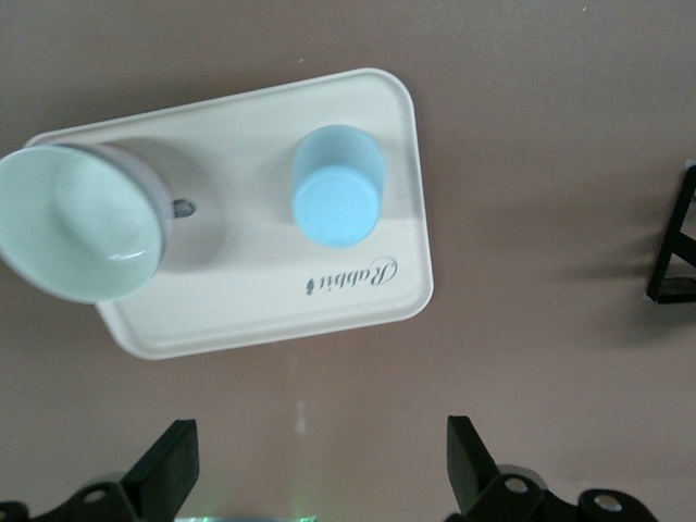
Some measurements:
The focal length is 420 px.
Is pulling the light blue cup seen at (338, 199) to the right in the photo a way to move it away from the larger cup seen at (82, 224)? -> yes
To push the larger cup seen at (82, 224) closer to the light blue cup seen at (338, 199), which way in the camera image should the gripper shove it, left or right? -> right
